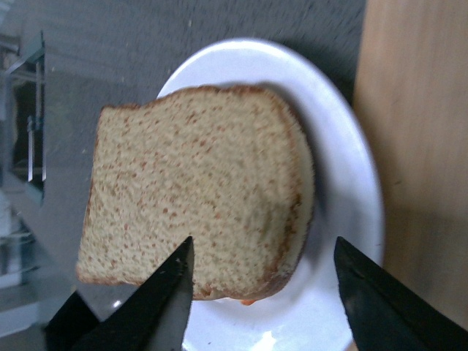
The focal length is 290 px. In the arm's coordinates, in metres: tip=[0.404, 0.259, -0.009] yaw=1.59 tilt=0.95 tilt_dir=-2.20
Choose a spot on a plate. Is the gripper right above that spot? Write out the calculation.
Plate: pixel (304, 317)
Spot straight below the gripper: (286, 238)
Error right in the picture: about -0.006 m, after correcting for the viewing angle (in raw pixels, the point is right of the landing spot)
Error up in the picture: about -0.040 m
Picture right, in the arm's axes = (cos(yaw), sin(yaw)) = (cos(1.59), sin(1.59)) = (-0.019, 1.000)
Picture up, in the arm's axes = (-sin(yaw), cos(yaw)) = (-1.000, -0.019)
Move = error right * picture right + error up * picture up = -0.006 * (-0.019, 1.000) + (-0.040) * (-1.000, -0.019) = (0.040, -0.005) m
New position = tip + move = (0.404, 0.259) + (0.040, -0.005) = (0.444, 0.254) m
Length of the move = sqrt(0.040^2 + (-0.005)^2) = 0.040 m
Lined up (within 0.02 m)? 0.040 >= 0.02, so no
